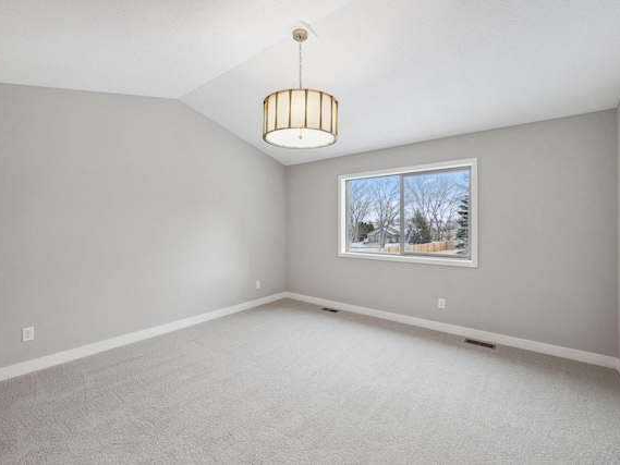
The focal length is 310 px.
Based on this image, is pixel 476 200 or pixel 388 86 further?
pixel 476 200

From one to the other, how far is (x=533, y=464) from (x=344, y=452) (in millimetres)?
977

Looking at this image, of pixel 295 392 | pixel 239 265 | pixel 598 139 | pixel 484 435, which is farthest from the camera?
pixel 239 265

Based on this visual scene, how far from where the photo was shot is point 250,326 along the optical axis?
3.76 metres

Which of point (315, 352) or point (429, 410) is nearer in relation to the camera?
point (429, 410)

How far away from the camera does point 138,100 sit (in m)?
3.27

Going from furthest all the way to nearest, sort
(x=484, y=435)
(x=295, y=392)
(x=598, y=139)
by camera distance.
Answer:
(x=598, y=139) → (x=295, y=392) → (x=484, y=435)

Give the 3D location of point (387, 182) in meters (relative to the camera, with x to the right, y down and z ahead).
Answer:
(1.08, -0.71, 4.36)

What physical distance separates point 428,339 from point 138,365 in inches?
115

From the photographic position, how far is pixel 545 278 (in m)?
3.05

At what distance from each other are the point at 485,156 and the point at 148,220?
3760 millimetres

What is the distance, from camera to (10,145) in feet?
8.13

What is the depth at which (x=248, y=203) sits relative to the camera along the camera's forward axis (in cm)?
453

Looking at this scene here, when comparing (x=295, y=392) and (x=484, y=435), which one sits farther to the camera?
(x=295, y=392)

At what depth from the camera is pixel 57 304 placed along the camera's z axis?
2.74 meters

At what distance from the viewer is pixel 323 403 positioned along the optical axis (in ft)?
7.14

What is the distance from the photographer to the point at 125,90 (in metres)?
3.07

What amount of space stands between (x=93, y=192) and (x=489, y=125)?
13.4 ft

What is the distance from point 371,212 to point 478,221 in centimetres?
148

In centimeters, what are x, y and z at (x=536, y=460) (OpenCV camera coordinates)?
(121, 122, 168)

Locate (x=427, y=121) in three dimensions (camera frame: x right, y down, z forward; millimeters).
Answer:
(1252, -1189, 3320)

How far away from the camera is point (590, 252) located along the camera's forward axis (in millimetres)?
2846

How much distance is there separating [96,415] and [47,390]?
66 cm
